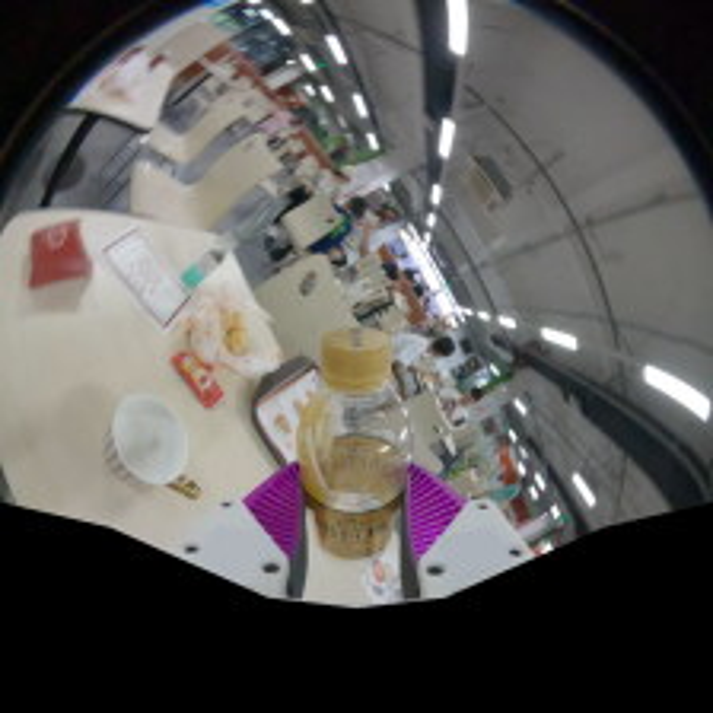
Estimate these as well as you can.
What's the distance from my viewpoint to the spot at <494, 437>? Approximately 697.7 centimetres.
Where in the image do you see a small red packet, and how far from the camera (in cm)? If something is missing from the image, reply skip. <198, 383>, 32.0 centimetres
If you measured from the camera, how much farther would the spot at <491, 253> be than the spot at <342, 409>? Approximately 542.4 centimetres.
